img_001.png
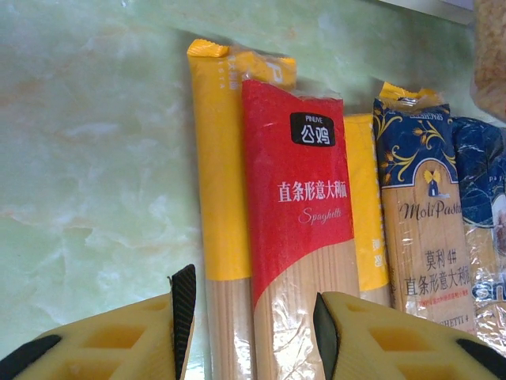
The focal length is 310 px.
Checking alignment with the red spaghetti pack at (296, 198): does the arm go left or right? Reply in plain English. Right, I think.
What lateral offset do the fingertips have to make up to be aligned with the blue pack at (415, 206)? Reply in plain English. My estimate is 12.1 cm right.
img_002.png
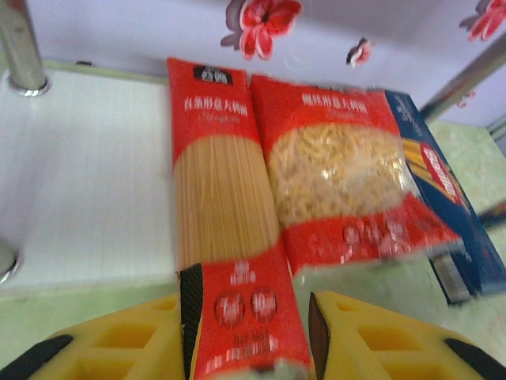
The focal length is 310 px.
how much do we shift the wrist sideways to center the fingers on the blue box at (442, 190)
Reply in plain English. I'd say 20.3 cm right.
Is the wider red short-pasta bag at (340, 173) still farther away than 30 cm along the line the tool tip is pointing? No
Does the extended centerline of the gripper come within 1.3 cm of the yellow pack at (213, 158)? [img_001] No
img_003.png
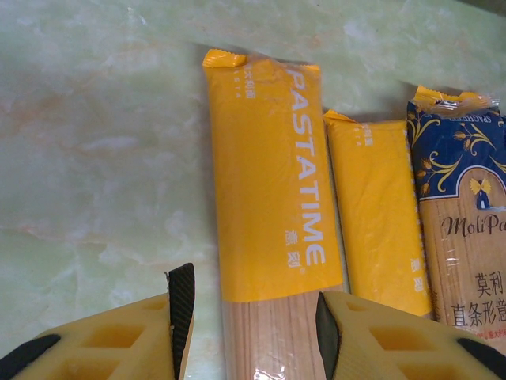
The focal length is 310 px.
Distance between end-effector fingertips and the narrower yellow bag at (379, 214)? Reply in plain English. The gap is 14.6 cm.
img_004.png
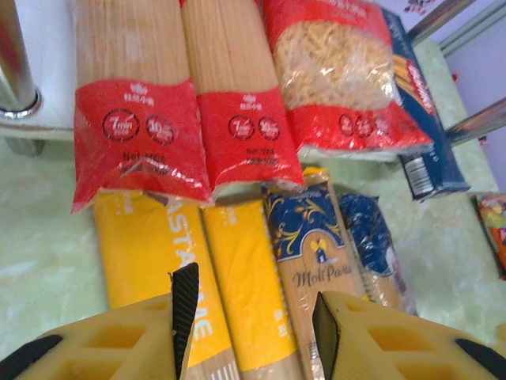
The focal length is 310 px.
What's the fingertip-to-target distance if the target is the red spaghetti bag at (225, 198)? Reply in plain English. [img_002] About 15.8 cm from the red spaghetti bag at (225, 198).
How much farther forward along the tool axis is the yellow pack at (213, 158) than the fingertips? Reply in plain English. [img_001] Approximately 11.2 cm.
